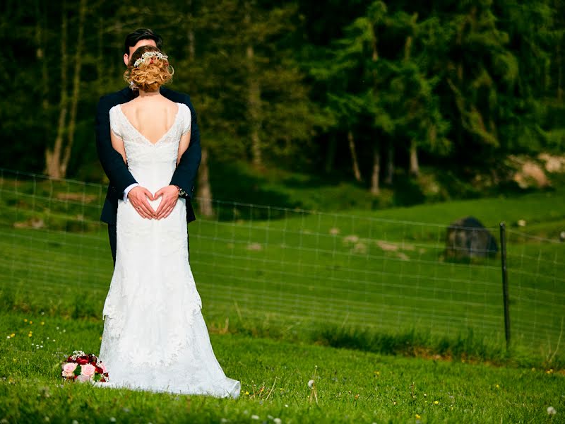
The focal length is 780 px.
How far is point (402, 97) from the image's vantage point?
105ft

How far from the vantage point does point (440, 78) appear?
33319 mm

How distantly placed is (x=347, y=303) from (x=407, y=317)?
5.76 feet

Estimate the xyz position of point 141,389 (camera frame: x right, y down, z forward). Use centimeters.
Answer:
(-97, 122, 536)

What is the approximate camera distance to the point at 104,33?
29.6 meters

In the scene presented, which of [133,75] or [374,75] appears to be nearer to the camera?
[133,75]

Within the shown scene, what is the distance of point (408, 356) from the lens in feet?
31.5

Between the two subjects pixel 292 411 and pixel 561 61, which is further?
pixel 561 61

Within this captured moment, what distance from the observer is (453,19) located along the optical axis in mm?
33694

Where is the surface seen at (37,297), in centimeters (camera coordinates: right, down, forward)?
(-327, 113, 1033)

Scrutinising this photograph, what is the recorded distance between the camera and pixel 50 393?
4.56 m

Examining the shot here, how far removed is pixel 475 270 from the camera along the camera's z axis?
19.6m

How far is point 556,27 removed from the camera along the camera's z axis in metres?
43.8

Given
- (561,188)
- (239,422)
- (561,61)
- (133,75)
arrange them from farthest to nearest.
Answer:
1. (561,61)
2. (561,188)
3. (133,75)
4. (239,422)

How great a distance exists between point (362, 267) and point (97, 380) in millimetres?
14944

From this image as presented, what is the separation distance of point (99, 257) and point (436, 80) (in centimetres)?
1848

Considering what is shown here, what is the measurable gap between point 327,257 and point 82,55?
14206 mm

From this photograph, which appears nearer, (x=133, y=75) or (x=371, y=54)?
(x=133, y=75)

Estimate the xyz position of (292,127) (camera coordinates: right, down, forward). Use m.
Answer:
(0.34, -3.03, 27.81)

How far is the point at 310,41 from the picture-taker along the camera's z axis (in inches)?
1426

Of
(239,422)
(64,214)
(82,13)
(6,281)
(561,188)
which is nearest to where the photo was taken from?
(239,422)

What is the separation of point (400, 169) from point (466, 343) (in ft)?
93.7

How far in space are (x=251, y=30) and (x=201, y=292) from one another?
48.3ft
